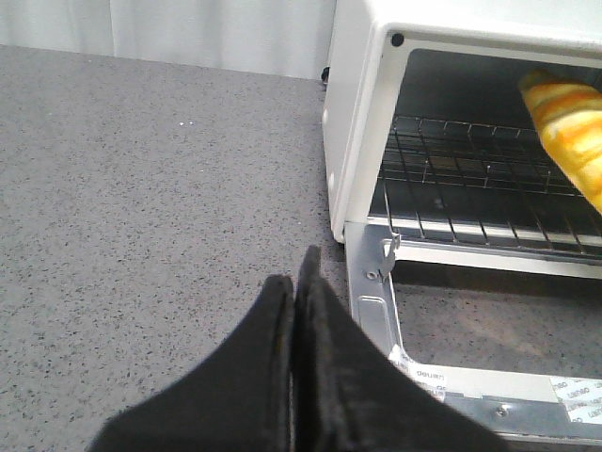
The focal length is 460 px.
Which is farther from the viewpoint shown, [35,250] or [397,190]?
[397,190]

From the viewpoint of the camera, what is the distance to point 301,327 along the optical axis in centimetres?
10.6

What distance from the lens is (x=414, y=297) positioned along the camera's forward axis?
369 millimetres

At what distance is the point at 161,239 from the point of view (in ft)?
1.287

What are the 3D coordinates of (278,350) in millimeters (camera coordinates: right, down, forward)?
(-4, 26, 84)

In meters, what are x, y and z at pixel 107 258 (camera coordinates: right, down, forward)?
(-0.155, 0.042, 0.370)

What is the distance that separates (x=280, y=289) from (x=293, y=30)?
2.018 ft

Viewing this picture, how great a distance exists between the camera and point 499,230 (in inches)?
15.12

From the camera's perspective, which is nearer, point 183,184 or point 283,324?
point 283,324

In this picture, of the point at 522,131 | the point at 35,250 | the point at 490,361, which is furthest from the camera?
the point at 522,131

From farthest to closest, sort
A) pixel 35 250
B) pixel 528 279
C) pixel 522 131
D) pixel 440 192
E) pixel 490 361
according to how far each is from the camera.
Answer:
pixel 522 131, pixel 440 192, pixel 528 279, pixel 35 250, pixel 490 361

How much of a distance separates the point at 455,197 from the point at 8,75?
1.881 feet

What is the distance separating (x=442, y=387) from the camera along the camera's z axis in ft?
0.889

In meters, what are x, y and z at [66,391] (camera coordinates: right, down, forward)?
(-0.142, 0.112, 0.281)

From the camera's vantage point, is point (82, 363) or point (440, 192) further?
point (440, 192)

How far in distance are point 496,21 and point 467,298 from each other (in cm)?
20.9

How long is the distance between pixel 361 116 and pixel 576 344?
0.235 m

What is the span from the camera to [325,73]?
2.187ft

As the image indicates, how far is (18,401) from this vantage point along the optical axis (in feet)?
0.896

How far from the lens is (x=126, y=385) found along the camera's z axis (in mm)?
288

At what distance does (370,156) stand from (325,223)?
0.114 meters

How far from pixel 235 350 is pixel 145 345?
10.19 inches

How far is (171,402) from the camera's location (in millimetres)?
63
